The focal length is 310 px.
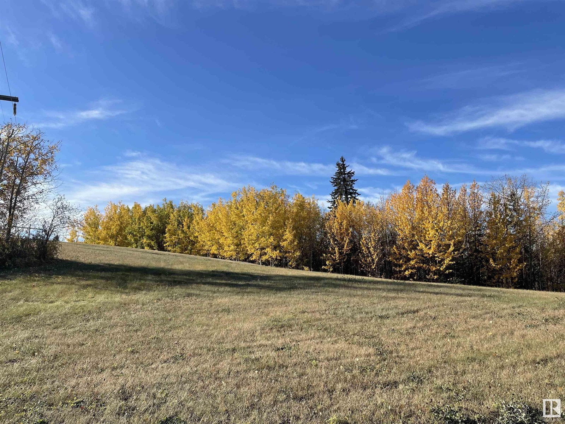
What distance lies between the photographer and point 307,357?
851cm

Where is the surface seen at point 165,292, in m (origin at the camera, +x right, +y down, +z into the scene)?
(-7.10, 4.91, 18.97)

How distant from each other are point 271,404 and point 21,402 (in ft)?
16.0

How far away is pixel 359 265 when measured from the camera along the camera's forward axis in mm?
47500

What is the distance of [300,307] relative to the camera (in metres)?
15.5

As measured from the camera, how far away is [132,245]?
69.8 metres

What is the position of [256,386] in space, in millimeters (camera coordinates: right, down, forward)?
(-563, 3736, 6668)

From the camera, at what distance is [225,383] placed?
688 centimetres

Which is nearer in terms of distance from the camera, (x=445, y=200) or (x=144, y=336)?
(x=144, y=336)

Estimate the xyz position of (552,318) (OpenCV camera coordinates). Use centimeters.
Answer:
(1135, 448, 1311)

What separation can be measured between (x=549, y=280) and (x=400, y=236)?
17768 mm

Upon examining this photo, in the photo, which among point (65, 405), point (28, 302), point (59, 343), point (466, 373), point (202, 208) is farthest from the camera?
point (202, 208)

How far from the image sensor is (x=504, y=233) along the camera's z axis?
116 feet

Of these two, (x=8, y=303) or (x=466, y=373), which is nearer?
(x=466, y=373)

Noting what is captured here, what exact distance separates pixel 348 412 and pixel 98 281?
1955 cm

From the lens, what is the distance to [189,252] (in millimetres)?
65812

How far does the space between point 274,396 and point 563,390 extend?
5689mm

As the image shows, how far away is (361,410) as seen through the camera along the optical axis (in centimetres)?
563

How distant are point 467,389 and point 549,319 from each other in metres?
9.92

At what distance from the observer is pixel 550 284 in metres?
37.0

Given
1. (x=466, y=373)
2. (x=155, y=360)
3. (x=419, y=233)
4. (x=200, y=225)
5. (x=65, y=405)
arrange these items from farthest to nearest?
(x=200, y=225)
(x=419, y=233)
(x=155, y=360)
(x=466, y=373)
(x=65, y=405)

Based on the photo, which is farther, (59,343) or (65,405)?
(59,343)

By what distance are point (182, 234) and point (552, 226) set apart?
6057cm
